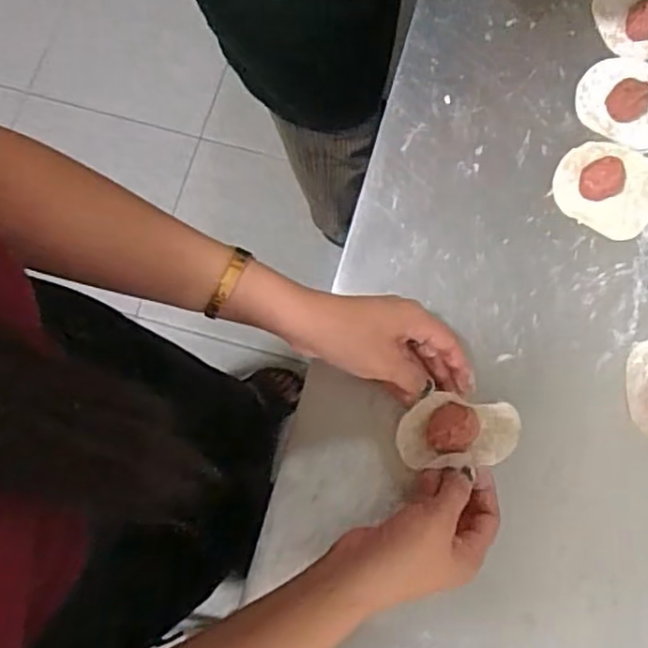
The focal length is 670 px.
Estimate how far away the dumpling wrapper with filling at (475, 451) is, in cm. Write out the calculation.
Edges: (396, 430), (519, 434)
True size ≈ 9.1 cm
Apparent size = √((519 − 396)² + (434 − 430)²) = 123 px
Distance = focal length × true size / apparent size = 670 × 9.1 / 123 = 49.6 cm
